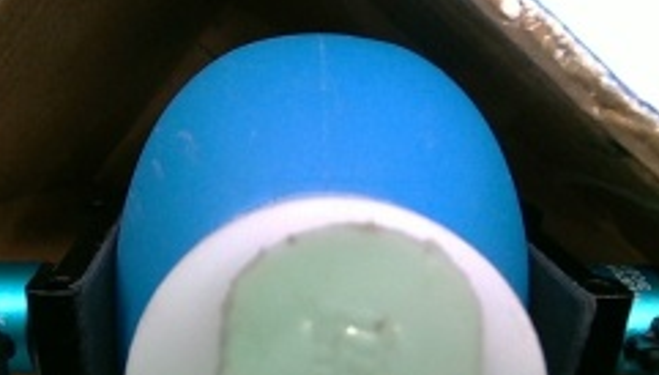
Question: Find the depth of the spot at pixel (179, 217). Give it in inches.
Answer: 3.0in

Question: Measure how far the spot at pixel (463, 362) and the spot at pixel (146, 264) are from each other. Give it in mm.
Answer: 43mm

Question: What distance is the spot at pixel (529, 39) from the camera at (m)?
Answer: 0.074m

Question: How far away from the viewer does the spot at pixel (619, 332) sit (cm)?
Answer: 8.5cm

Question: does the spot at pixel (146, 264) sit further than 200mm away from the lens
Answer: nope

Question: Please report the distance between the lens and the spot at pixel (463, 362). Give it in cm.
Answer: 6.3cm

